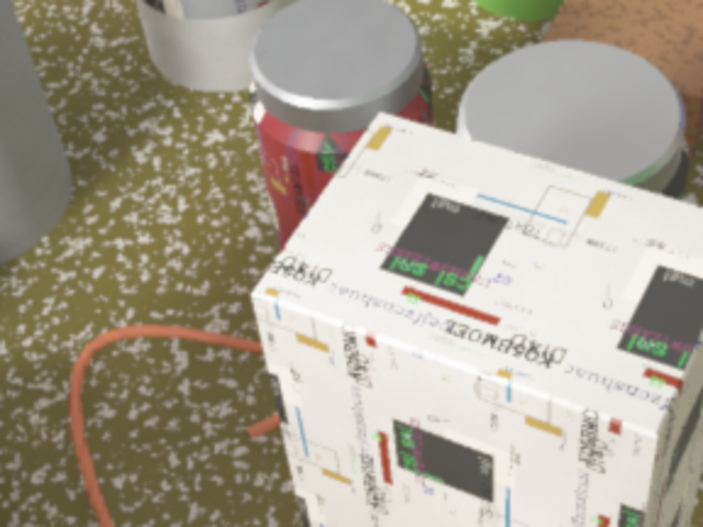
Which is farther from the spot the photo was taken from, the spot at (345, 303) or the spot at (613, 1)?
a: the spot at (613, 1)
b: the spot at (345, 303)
a
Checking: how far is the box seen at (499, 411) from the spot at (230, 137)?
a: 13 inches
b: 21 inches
a
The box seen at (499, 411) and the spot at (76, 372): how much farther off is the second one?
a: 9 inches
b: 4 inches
a
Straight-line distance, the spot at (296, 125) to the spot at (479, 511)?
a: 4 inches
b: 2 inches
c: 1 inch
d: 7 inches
d
